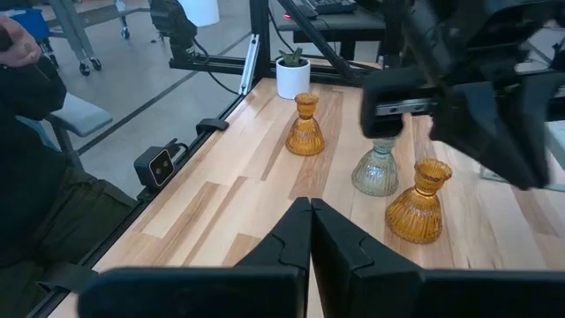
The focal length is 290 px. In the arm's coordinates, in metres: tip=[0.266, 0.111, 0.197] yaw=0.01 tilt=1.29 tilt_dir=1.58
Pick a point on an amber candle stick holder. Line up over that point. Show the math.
Amber candle stick holder: at (412, 215)
Going straight down, the gripper lands: below the image
Offset right in the image ≈ 0.141 m
Offset up in the image ≈ 0.156 m
Image right, in the arm's axes = (cos(yaw), sin(yaw)) = (cos(0.01), sin(0.01)) = (1.000, 0.010)
Image up, in the arm's axes = (-sin(yaw), cos(yaw)) = (-0.010, 1.000)
Move = offset right × image right + offset up × image up = 0.141 × (1.000, 0.010) + 0.156 × (-0.010, 1.000) = (0.139, 0.157) m
Goal = tip + move = (0.266, 0.111) + (0.139, 0.157) = (0.405, 0.268) m
Distance to move = √(0.139² + 0.157²) = 0.210 m
Lined up already (within 0.02 m)? 0.210 ≥ 0.02, so no
